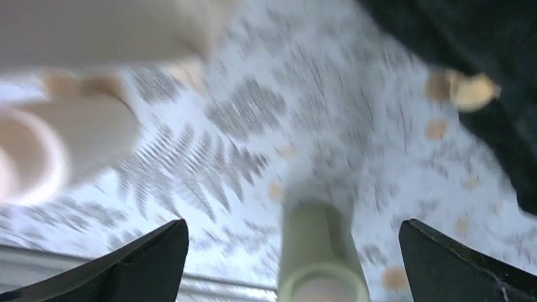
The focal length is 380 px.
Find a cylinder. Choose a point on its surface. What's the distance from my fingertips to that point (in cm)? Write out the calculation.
Where the fingertips would meet: at (294, 227), depth ≈ 14.9 cm
Cylinder: at (317, 262), depth ≈ 27.0 cm
Forward = object depth - fingertip depth = 27.0 - 14.9 = 12.1 cm
Right of the fingertips ≈ 1.6 cm
Down from the fingertips ≈ 4.1 cm
Straight-line distance = √(forward² + right² + down²) = √(12.1² + 1.6² + 4.1²) = 12.9 cm
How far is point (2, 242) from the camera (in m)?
0.400
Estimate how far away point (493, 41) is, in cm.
20.7
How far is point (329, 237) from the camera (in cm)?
30.7
